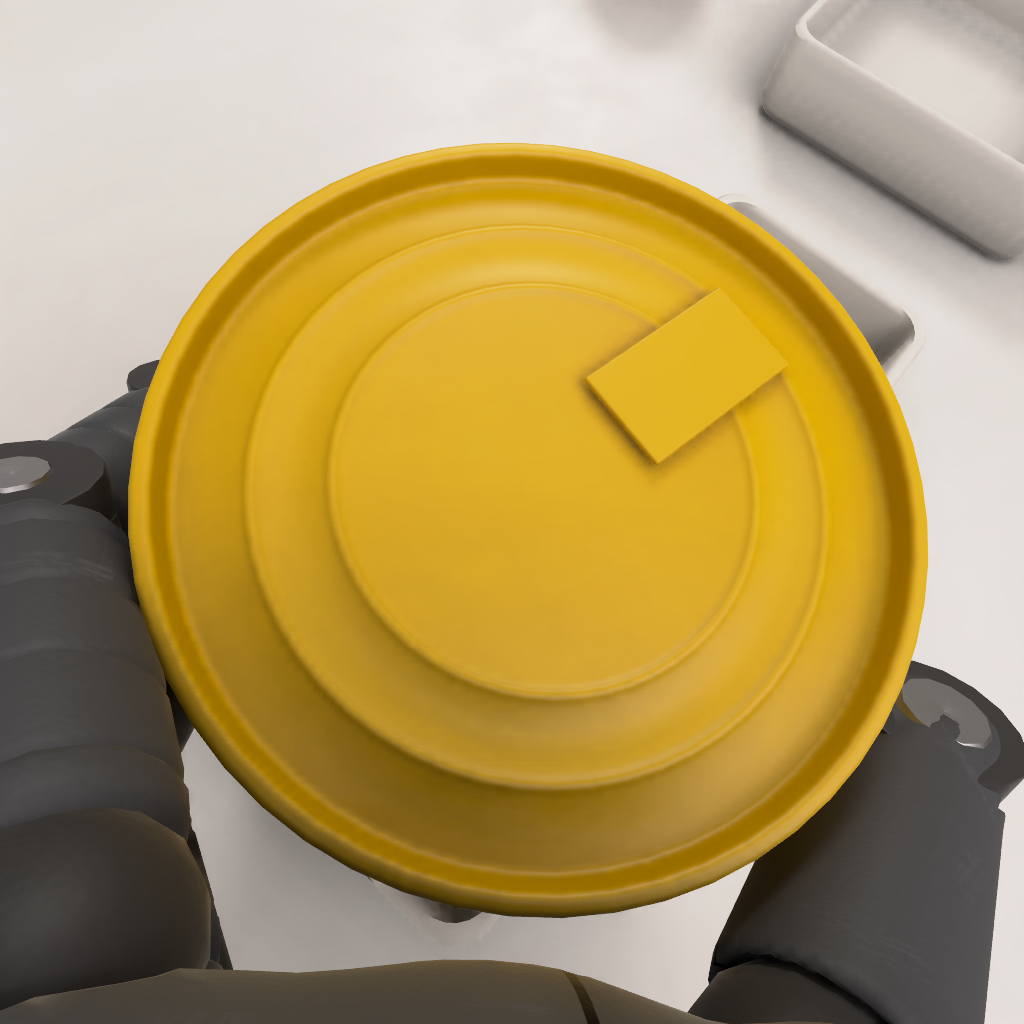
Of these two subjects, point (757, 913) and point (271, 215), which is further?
point (271, 215)

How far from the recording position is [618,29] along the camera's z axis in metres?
0.286

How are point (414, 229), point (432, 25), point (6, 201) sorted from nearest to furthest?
point (414, 229) < point (6, 201) < point (432, 25)

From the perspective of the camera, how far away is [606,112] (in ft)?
0.883

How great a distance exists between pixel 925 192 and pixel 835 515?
258mm

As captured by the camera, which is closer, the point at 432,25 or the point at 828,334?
the point at 828,334

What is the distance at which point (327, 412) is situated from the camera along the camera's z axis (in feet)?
0.240

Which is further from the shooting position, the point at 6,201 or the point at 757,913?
the point at 6,201

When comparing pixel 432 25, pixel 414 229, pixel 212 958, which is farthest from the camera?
pixel 432 25

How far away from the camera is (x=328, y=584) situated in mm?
68

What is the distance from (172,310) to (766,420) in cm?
21.9

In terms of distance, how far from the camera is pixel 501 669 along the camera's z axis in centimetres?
6.7

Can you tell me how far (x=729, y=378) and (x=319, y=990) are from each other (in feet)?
0.240

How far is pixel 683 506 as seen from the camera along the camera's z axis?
2.97 inches

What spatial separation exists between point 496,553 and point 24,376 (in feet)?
0.723

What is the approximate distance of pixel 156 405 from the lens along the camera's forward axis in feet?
0.219

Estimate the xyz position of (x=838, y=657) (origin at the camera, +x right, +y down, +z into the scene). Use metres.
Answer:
(0.038, 0.017, 0.073)

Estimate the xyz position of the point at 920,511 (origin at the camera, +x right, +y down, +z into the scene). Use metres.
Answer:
(0.049, 0.000, 0.075)

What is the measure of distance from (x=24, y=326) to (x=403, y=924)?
0.231 m

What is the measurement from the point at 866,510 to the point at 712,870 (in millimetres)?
47

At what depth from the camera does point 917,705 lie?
0.084 metres

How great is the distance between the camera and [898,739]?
0.262 feet

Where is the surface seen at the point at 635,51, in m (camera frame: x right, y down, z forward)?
(0.056, -0.210, 0.282)
